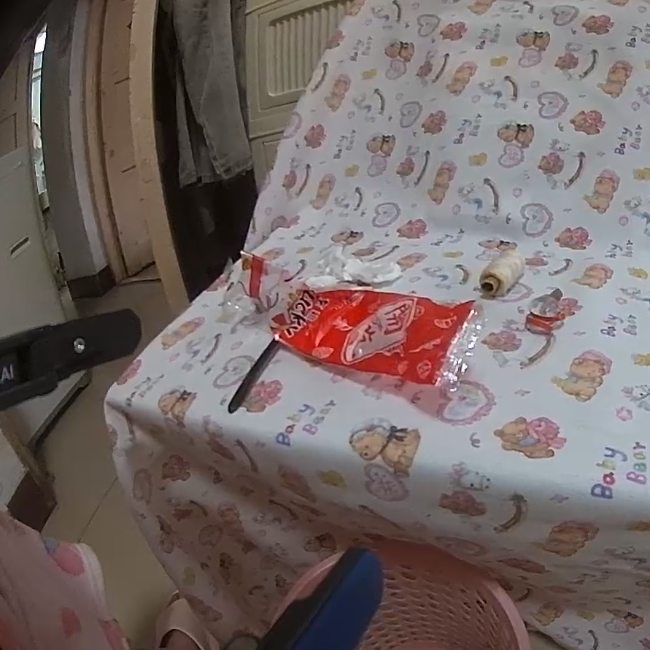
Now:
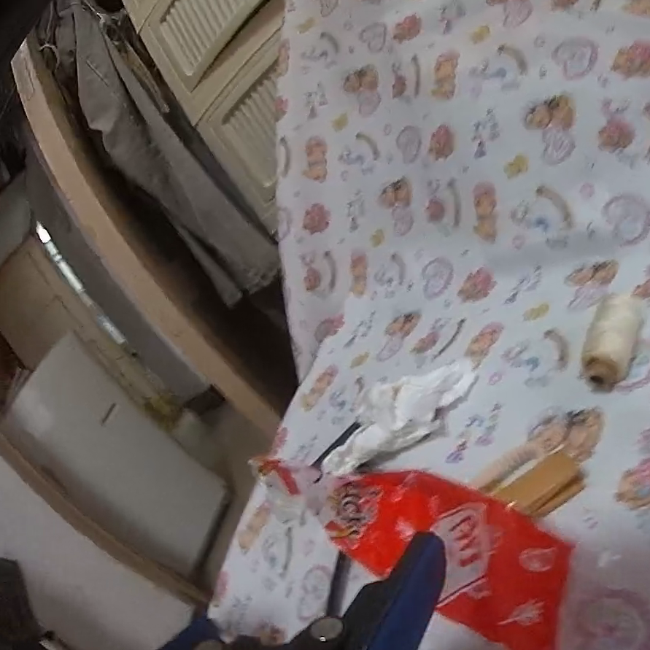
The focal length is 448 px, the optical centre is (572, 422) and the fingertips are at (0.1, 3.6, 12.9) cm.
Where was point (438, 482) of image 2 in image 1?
[381, 293]
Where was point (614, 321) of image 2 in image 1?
[509, 261]
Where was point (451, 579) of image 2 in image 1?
[373, 342]
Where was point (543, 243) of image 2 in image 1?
[473, 216]
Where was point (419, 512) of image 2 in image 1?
[357, 312]
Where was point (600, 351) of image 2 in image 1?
[495, 271]
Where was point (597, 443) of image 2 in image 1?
[477, 319]
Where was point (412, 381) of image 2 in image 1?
[356, 262]
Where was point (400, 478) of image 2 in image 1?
[348, 294]
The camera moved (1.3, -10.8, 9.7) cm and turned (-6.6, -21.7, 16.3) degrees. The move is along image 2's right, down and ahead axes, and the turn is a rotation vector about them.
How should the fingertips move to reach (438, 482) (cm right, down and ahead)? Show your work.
In image 1: (381, 293)
Lens distortion: large, but it mostly cancels out here
Corrected for the turn = (381, 293) rotated by (6.6, 21.7, -16.3) degrees = (523, 283)
Shift in y = 283 − 482 = -199 px
Pixels from centre = 283 − 422 = -139 px
Depth = (focal length × move down − pixels from centre × move ahead) / shift = (448 × (-10.8) − (-139) × 9.7) / (-199) = (-4838.4 − (-1348.3)) / (-199) = -3490.1 / (-199) = 17.5 cm
Right of the camera ≈ -5.4 cm
Down from the camera ≈ 2.5 cm
Offset = (right, down, depth) − fingertips = (-5.4, 2.5, 17.5) − (0.1, 3.6, 12.9) = (-5.5, -1.1, 4.6) cm
Between the fingers? no
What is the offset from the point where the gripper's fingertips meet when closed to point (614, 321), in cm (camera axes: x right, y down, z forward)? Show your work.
In image 1: (509, 261)
Lens distortion: small
Corrected for the turn = (509, 261) rotated by (6.6, 21.7, -16.3) degrees = (627, 201)
Shift in y = 201 − 321 = -120 px
Pixels from centre = 201 − 422 = -221 px
Depth = (focal length × move down − pixels from centre × move ahead) / shift = (448 × (-10.8) − (-221) × 9.7) / (-120) = (-4838.4 − (-2143.7)) / (-120) = -2694.7 / (-120) = 22.5 cm
Right of the camera ≈ 2.2 cm
Down from the camera ≈ -5.2 cm
Offset = (right, down, depth) − fingertips = (2.2, -5.2, 22.5) − (0.1, 3.6, 12.9) = (2.1, -8.8, 9.6) cm
Between the fingers? no
